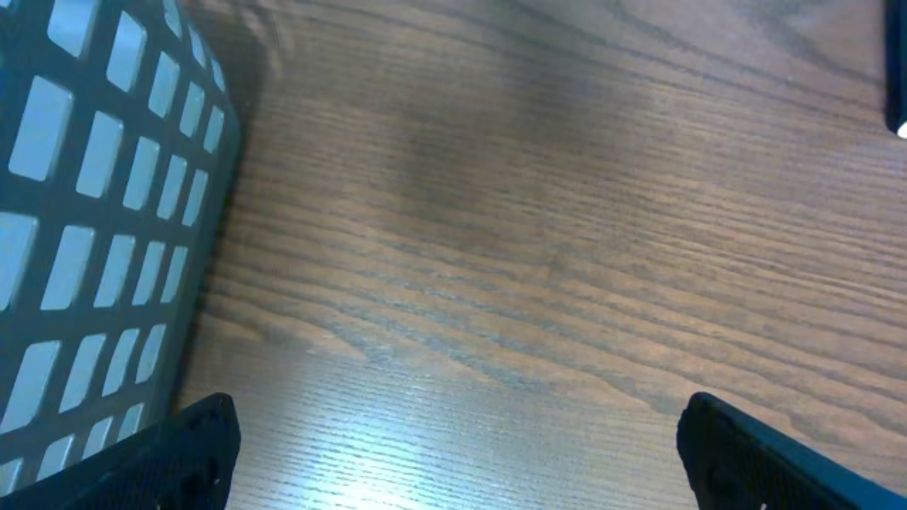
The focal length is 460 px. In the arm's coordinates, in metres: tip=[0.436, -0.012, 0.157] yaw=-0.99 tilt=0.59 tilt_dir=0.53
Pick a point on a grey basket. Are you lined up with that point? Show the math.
Grey basket: at (121, 126)
Spot straight below the gripper: (444, 355)
Gap right in the image ~ -0.108 m
Gap up in the image ~ 0.081 m
Image right, in the arm's axes = (cos(yaw), sin(yaw)) = (cos(-0.99), sin(-0.99)) = (0.549, -0.836)
Image up, in the arm's axes = (-sin(yaw), cos(yaw)) = (0.836, 0.549)
Move = gap right * image right + gap up * image up = -0.108 * (0.549, -0.836) + 0.081 * (0.836, 0.549) = (0.008, 0.135) m
New position = tip + move = (0.436, -0.012) + (0.008, 0.135) = (0.444, 0.123) m
Length of the move = sqrt(0.008**2 + 0.135**2) = 0.135 m
Lined up (within 0.02 m)? 0.135 >= 0.02, so no
